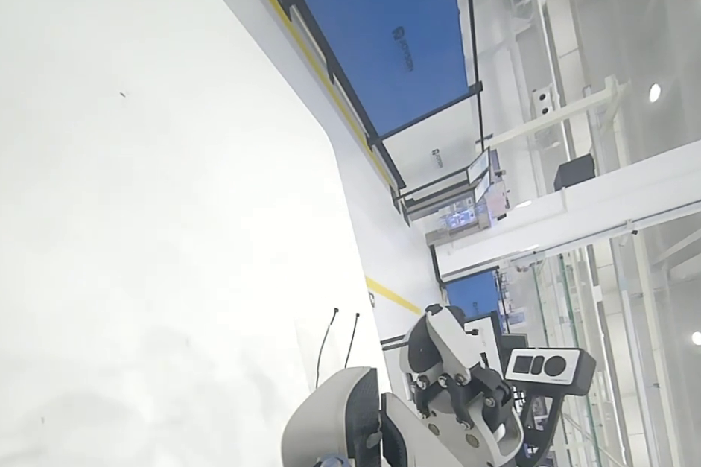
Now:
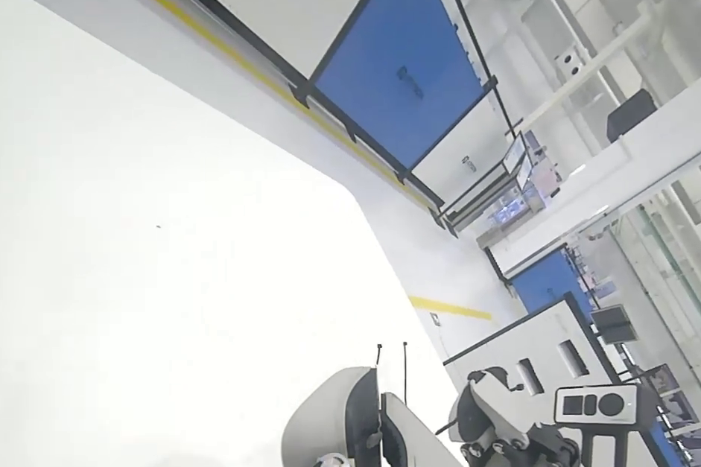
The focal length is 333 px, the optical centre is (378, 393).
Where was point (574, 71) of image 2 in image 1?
[544, 111]
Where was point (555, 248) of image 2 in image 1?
[488, 267]
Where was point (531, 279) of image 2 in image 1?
[462, 289]
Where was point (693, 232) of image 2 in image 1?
[590, 292]
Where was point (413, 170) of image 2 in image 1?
[384, 141]
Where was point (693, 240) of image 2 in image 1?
[589, 298]
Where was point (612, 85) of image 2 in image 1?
[569, 139]
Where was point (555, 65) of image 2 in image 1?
[531, 98]
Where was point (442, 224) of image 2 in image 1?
[399, 207]
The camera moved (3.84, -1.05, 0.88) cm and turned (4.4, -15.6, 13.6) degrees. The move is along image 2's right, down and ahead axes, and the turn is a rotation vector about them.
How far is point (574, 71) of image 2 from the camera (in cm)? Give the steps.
Match in image 1: (544, 111)
Lens distortion: small
With the camera's turn undone = (544, 111) rotated by (-4.4, 15.6, -13.6) degrees = (578, 69)
Parallax in x = 578 - 574 = 4 px, too small to triangulate
Depth ≈ 388.4 cm
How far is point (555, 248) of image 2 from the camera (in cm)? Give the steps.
Match in image 1: (488, 267)
Lens distortion: small
With the camera's turn undone = (488, 267) rotated by (-4.4, 15.6, -13.6) degrees = (560, 246)
Parallax in x = 560 - 555 = 5 px, too small to triangulate
Depth ≈ 406.4 cm
